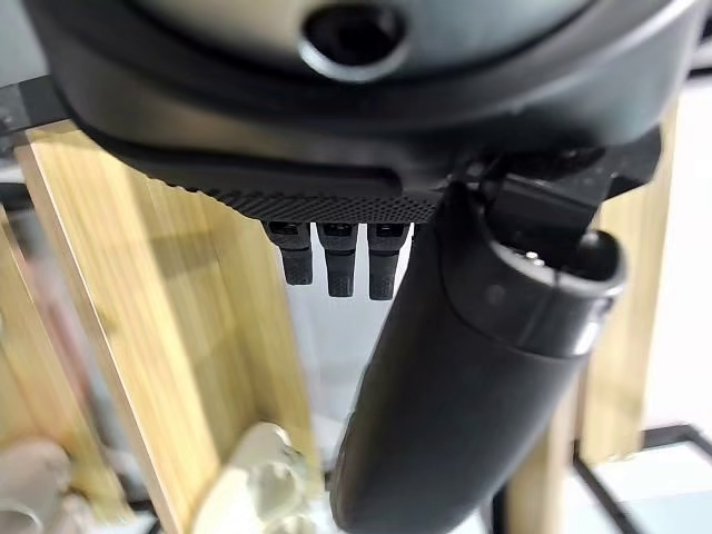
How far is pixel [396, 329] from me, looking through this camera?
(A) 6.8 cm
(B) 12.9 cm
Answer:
A
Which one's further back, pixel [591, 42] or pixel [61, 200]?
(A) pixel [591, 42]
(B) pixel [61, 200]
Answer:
B
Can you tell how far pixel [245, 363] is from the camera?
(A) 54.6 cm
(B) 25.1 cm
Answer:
A
